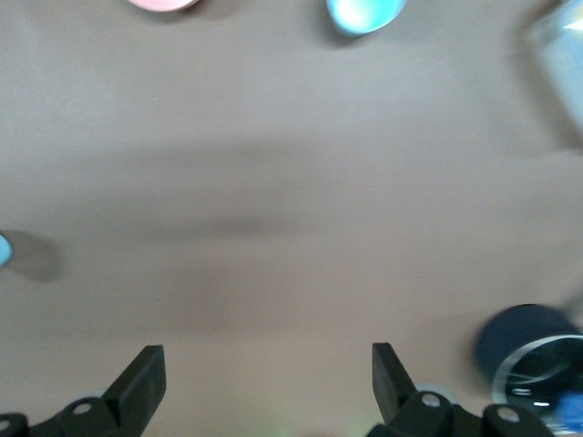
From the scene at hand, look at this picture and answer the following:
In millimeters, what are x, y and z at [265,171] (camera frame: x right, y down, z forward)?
(-41, -71, 516)

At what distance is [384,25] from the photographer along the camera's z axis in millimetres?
451

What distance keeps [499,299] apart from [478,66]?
35.4cm

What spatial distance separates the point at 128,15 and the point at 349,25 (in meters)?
0.290

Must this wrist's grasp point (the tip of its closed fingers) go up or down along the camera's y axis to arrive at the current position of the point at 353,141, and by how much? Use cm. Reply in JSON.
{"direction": "up", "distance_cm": 17.0}

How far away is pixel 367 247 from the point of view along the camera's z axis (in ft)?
1.776

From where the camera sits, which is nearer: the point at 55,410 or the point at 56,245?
the point at 56,245

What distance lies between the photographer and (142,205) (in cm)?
53.9

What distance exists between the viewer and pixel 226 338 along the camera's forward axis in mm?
600

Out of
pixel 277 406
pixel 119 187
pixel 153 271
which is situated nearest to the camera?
pixel 119 187

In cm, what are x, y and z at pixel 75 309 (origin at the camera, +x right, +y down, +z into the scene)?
(-37.4, 15.4, 59.7)

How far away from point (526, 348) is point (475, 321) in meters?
0.095

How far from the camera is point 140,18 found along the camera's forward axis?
1.517 feet

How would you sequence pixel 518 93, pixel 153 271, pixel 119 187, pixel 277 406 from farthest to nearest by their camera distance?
pixel 277 406
pixel 153 271
pixel 119 187
pixel 518 93

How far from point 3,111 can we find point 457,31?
2.096 feet

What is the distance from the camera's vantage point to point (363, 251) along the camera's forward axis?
0.544m

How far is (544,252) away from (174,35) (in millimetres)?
617

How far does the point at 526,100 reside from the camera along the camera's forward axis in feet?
1.529

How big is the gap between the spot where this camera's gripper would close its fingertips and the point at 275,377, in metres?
0.506

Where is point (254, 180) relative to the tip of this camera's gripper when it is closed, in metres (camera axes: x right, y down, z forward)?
(-0.047, -0.118, 0.357)

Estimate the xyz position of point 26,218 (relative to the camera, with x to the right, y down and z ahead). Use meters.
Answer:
(-0.422, -0.003, 0.551)

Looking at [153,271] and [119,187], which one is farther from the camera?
[153,271]

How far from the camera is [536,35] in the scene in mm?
443

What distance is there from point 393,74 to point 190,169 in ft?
1.030

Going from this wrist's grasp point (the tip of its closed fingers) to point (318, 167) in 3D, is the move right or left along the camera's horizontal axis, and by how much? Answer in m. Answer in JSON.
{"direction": "right", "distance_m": 0.046}

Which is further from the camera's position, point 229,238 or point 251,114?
point 229,238

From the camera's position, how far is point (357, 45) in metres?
0.459
